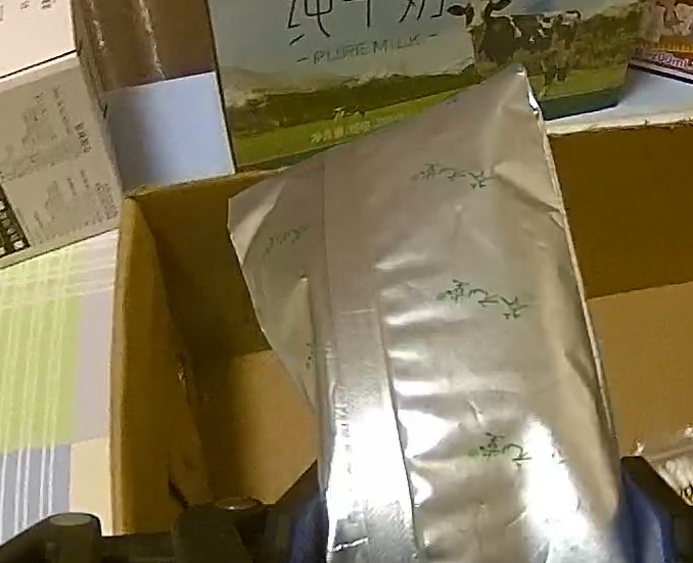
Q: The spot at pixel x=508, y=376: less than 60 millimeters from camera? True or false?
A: false
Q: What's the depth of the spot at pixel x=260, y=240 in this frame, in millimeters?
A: The camera is 156 millimeters from the spot at pixel x=260, y=240.
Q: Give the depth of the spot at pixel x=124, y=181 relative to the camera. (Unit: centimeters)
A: That's 47.4 centimeters.
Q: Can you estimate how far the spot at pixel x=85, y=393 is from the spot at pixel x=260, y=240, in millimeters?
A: 263 millimeters or so.
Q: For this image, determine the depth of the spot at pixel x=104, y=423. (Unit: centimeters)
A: About 36.9 centimeters.
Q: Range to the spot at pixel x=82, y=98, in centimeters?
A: Roughly 37.6 centimeters.
